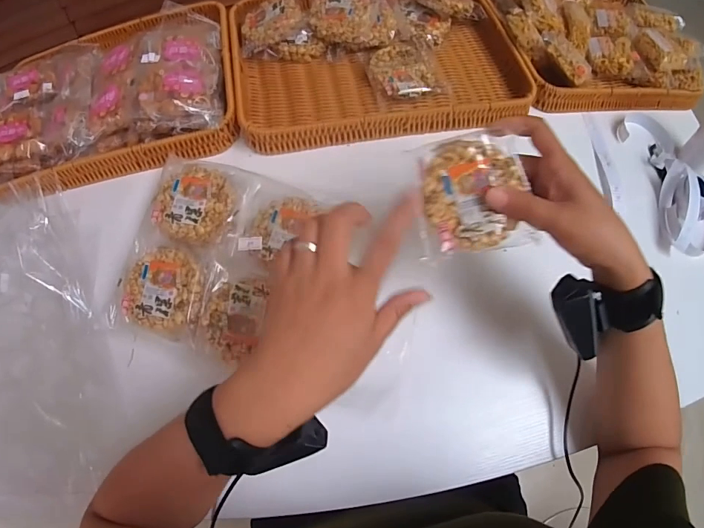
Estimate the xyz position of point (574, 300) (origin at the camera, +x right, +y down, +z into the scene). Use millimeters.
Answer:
(168, 27, 313)

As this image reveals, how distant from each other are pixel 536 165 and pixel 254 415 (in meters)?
0.265

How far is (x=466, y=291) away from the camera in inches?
17.37

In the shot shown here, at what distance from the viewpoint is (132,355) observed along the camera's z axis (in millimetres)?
405

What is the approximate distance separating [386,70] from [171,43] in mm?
256

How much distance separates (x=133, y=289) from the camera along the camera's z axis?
386 millimetres

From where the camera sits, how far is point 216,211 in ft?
1.353

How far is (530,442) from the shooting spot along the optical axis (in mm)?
390

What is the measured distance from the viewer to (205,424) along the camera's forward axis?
27.0 cm

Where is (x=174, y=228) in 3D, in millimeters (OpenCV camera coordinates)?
(-165, -33, 404)

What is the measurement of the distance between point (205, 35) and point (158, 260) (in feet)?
0.980

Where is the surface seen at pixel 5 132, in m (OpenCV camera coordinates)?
(-0.413, -0.166, 0.424)

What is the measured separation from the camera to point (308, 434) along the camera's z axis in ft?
1.006

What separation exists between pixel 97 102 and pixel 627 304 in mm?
561

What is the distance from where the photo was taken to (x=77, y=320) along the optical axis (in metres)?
0.404

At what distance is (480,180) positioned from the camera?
1.043ft

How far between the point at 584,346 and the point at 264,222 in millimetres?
311
